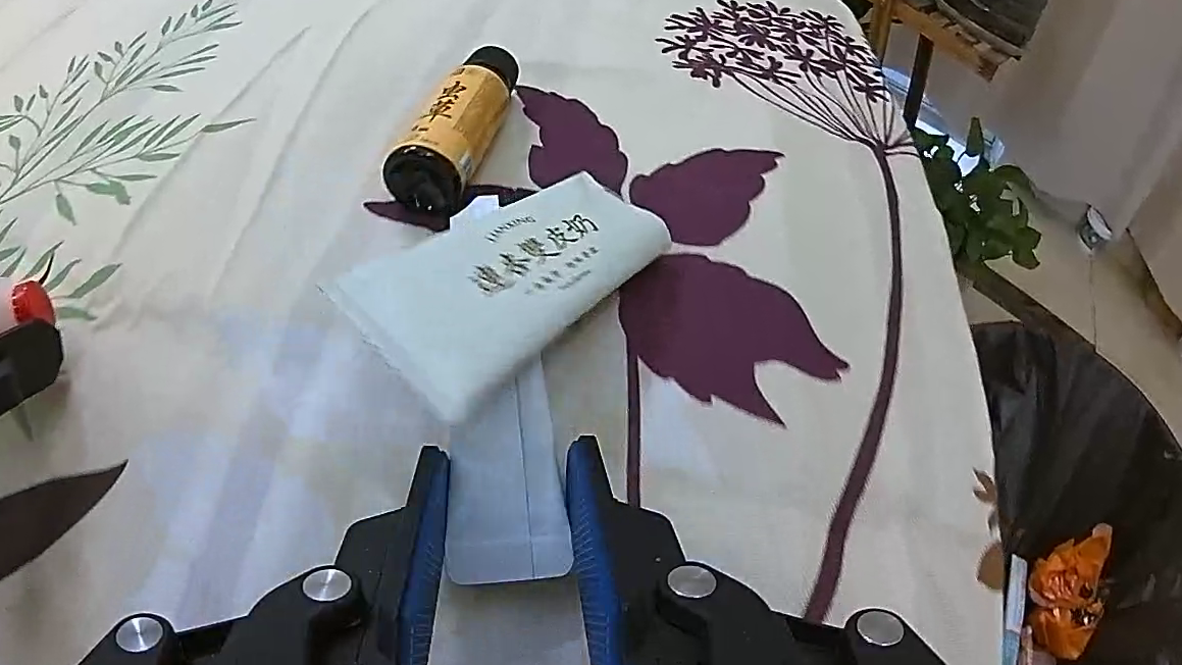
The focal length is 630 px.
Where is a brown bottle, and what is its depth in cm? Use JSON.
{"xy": [449, 132], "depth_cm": 17.2}
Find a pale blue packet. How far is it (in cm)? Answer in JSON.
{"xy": [507, 504], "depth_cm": 11.3}
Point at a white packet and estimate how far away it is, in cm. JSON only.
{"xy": [500, 295], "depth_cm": 13.7}
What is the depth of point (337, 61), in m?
0.235
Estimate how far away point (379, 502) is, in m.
0.128
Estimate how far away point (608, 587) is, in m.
0.079
